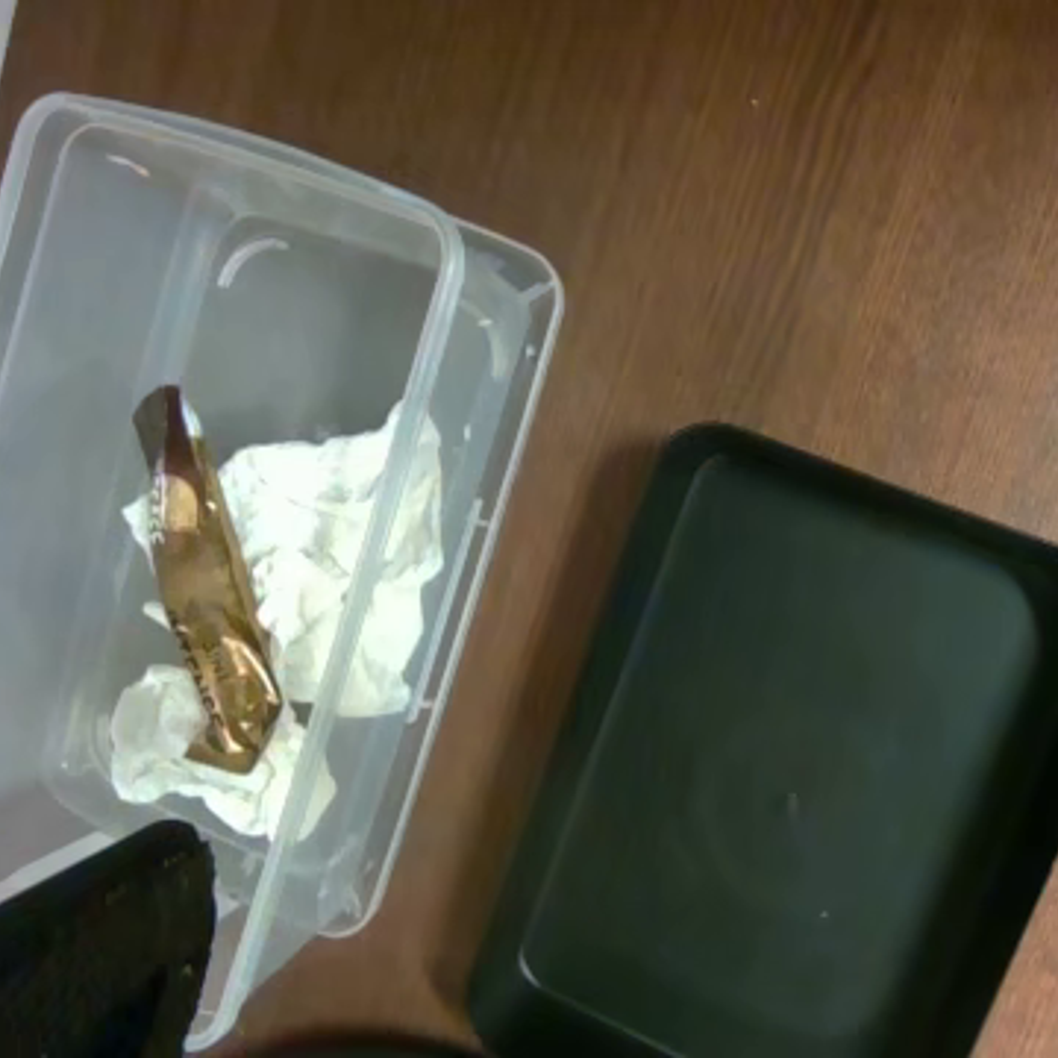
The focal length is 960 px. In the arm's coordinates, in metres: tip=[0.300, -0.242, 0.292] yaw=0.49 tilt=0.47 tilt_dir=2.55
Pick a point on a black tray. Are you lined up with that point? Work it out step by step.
Black tray: pixel (862, 665)
Spot straight below the gripper: (837, 604)
Error right in the image ≈ 0.010 m
Error up in the image ≈ -0.024 m
Image right, in the arm's axes = (cos(yaw), sin(yaw)) = (cos(0.49), sin(0.49)) = (0.882, 0.471)
Image up, in the arm's axes = (-sin(yaw), cos(yaw)) = (-0.471, 0.882)
Move = error right · image right + error up · image up = 0.010 · (0.882, 0.471) + (-0.024) · (-0.471, 0.882) = (0.020, -0.016) m
Target = tip + move = (0.300, -0.242) + (0.020, -0.016) = (0.320, -0.258) m
Length of the move = √(0.020² + (-0.016)²) = 0.026 m
Lined up (within 0.02 m)? 0.026 ≥ 0.02, so no
